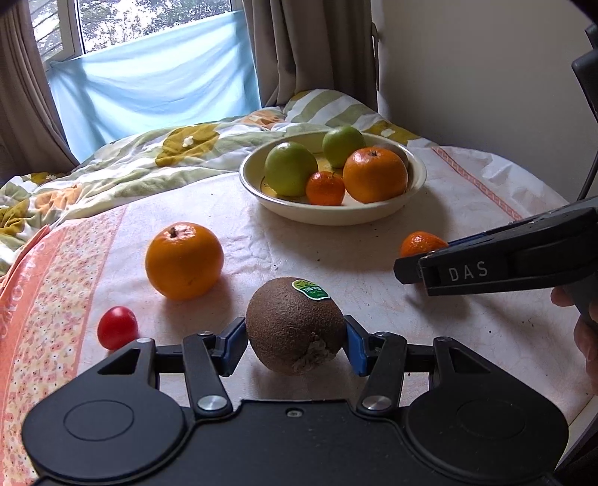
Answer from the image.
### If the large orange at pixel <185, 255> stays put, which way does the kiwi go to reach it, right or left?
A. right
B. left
B

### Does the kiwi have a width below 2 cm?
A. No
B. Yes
A

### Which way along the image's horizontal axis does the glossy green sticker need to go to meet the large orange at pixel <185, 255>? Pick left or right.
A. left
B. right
A

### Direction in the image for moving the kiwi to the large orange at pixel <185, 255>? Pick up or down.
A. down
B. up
B

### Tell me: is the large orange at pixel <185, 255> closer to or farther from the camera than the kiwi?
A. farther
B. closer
A

